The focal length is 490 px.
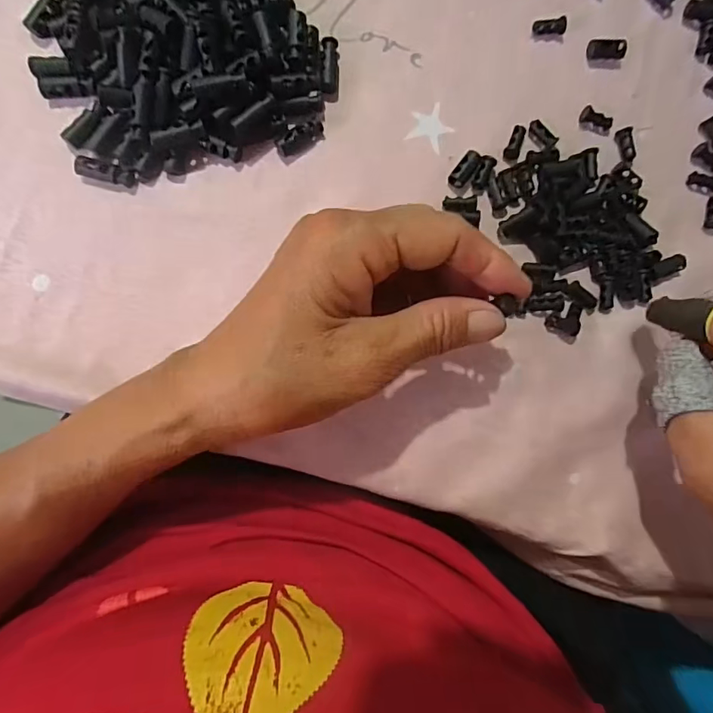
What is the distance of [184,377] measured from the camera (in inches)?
6.98

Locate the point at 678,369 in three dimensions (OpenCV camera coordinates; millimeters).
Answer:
(141, 6, 209)

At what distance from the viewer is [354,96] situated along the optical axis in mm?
245

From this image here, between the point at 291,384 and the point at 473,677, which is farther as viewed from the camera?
the point at 473,677

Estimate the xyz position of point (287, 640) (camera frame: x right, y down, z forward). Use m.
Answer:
(-0.023, 0.093, 0.163)

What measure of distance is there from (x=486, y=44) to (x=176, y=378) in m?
0.229

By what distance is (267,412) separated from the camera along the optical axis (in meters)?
0.169

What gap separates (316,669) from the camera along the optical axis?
0.516 feet

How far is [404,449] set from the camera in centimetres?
23.9

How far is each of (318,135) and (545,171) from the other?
117 millimetres

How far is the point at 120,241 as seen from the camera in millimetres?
233

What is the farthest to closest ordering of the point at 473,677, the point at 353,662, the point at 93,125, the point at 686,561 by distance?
the point at 686,561 > the point at 93,125 > the point at 473,677 > the point at 353,662

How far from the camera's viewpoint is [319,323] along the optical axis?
16.9 cm

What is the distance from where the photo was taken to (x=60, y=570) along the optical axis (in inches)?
9.15

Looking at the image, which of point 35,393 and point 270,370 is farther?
point 35,393

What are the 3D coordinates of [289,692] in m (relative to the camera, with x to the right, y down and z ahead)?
(-0.020, 0.101, 0.148)

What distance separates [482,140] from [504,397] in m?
0.133

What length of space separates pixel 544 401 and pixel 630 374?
0.048 m

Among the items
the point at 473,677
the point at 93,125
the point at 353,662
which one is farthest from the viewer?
the point at 93,125

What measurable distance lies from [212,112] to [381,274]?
0.121 metres

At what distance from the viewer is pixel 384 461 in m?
0.239

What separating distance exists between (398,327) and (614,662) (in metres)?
0.609

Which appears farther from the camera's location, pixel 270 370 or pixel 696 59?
pixel 696 59
